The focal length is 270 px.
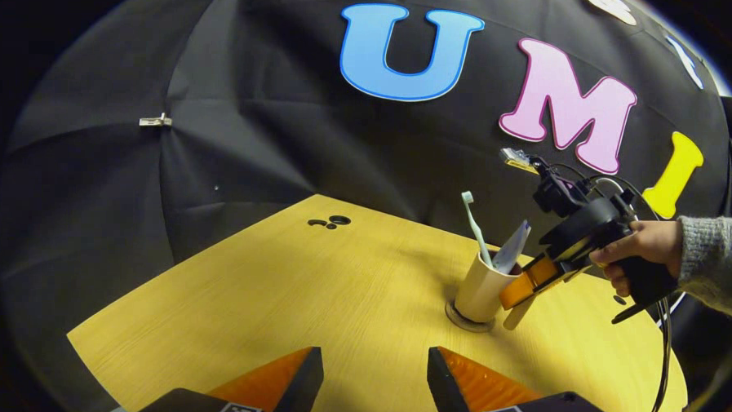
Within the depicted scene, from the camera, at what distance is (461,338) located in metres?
0.304

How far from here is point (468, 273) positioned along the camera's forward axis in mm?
357

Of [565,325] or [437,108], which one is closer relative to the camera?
[565,325]

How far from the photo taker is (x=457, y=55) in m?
0.471

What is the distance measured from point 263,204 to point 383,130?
41.3 cm

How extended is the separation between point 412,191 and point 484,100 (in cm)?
31.7

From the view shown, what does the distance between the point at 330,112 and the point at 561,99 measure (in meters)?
0.567

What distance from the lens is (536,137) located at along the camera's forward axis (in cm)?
49.5

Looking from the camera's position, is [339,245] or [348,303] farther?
[339,245]

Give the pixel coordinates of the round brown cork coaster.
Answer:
[460, 321]

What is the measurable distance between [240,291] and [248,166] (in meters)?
0.457

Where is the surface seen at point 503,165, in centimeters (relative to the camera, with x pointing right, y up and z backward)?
(32.5, 12.0, -55.9)

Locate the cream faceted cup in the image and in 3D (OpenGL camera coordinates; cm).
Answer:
[476,291], at (16.0, -13.7, -33.3)

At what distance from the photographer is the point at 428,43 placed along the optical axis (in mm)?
477

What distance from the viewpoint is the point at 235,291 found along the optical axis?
0.320 m

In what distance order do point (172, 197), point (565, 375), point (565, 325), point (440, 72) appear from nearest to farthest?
1. point (565, 375)
2. point (565, 325)
3. point (440, 72)
4. point (172, 197)

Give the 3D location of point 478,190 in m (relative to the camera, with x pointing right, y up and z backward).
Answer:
(0.280, 0.050, -0.610)

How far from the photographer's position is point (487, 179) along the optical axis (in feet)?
1.933

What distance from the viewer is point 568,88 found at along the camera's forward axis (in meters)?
0.411

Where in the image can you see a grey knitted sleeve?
[720, 267]
